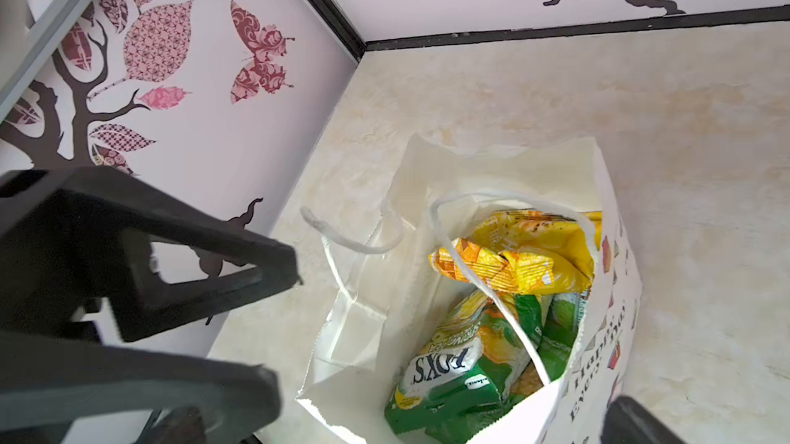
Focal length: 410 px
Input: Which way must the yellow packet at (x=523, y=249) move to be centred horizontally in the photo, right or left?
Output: left
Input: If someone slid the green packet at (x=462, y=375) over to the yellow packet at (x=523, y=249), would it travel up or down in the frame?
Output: up
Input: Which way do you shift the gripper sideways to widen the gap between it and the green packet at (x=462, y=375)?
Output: left
